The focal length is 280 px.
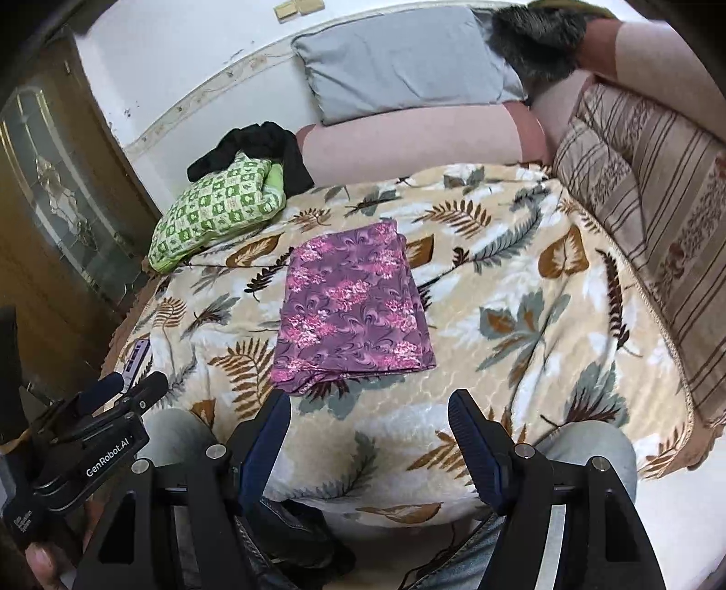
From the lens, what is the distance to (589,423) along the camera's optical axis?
210 millimetres

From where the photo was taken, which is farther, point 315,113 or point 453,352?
point 315,113

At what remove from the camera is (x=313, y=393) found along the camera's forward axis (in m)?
0.373

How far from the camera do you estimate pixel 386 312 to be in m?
0.401

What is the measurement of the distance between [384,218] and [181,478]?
0.630 m

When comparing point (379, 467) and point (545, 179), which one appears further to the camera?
point (545, 179)

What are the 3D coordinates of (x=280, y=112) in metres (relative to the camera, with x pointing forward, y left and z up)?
(0.871, 0.307, 0.695)

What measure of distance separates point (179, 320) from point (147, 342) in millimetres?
116

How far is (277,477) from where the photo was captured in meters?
0.318

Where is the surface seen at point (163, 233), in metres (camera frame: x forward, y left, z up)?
(0.713, 0.625, 0.208)

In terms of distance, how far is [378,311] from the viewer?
0.405m

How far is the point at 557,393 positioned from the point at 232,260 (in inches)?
29.36

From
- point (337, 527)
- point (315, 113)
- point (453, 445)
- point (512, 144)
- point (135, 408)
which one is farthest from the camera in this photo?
point (315, 113)

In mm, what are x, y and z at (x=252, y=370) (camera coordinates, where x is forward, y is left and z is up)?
(427, 183, -122)

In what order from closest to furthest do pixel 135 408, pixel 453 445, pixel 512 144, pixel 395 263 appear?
1. pixel 135 408
2. pixel 453 445
3. pixel 395 263
4. pixel 512 144

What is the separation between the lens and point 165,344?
504 millimetres

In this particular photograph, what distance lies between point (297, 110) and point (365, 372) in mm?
966

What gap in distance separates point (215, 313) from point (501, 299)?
1.855 feet

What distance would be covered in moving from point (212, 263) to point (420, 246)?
566mm

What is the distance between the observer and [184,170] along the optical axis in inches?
41.19

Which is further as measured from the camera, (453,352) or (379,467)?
(453,352)

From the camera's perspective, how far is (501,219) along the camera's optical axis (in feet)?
1.658

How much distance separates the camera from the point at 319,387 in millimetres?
377
